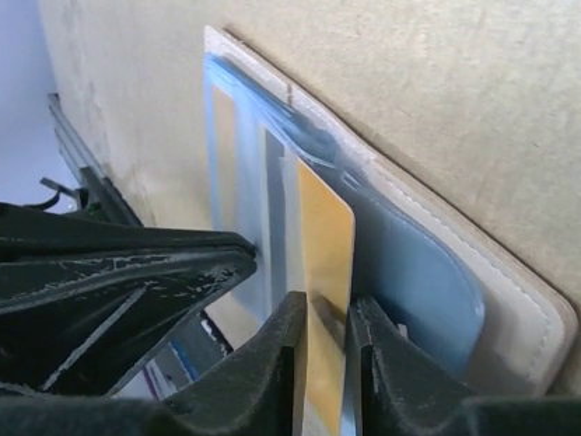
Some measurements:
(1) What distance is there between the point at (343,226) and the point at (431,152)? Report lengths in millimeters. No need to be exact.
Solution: Roughly 27 millimeters
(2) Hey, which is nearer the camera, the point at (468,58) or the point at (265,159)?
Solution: The point at (468,58)
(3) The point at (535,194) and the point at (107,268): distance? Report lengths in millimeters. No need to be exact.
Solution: Roughly 125 millimeters
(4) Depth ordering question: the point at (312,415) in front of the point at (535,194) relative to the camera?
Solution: No
